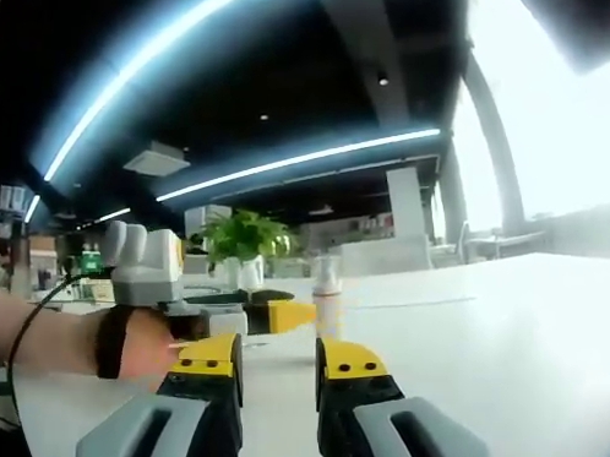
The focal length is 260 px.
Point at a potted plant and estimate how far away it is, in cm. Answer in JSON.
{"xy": [245, 237], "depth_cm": 94.9}
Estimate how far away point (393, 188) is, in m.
5.056
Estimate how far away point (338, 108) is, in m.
3.093
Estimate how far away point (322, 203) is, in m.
5.571
